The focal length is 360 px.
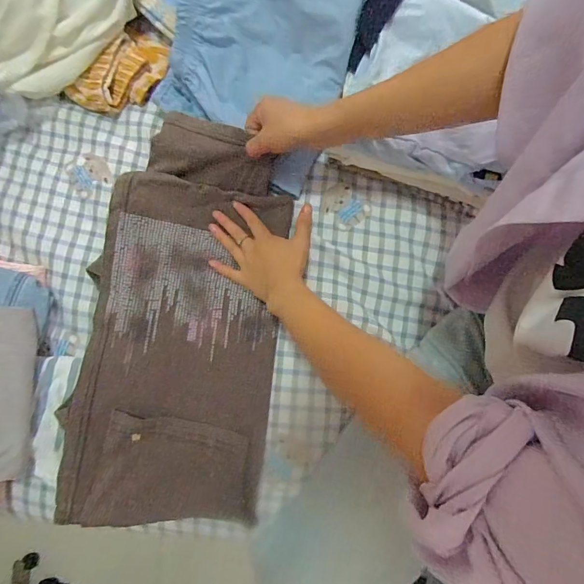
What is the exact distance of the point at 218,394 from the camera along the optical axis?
1.286 feet

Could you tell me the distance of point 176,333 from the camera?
40.7 centimetres

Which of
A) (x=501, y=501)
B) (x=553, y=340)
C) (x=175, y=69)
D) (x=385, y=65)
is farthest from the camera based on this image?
(x=175, y=69)

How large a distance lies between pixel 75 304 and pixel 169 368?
136 mm

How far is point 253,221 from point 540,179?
0.290 metres

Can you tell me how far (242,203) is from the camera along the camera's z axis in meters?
0.431

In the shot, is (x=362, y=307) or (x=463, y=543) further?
(x=362, y=307)

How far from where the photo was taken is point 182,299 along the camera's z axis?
41.7 cm

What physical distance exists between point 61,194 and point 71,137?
3.11 inches

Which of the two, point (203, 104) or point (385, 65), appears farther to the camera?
point (203, 104)

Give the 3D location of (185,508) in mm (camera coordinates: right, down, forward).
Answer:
(-108, 219, 365)

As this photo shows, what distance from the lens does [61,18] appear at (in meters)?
0.403

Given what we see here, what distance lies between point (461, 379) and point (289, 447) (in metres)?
0.189

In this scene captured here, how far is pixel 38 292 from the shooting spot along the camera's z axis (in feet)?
1.307

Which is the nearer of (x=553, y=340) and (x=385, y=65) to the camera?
(x=553, y=340)

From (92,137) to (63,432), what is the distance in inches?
13.73

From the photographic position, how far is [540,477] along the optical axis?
16.1 cm

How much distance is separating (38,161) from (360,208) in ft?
1.327

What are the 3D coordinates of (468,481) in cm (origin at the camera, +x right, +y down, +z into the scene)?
(8.3, 9.0, 17.0)

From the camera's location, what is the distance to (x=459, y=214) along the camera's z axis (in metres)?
0.436

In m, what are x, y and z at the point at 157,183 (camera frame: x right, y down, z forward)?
(-0.156, -0.126, 0.416)

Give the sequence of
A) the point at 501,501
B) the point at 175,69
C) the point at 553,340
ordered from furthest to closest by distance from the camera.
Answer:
the point at 175,69 > the point at 553,340 > the point at 501,501

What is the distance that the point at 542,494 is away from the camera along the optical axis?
156 mm
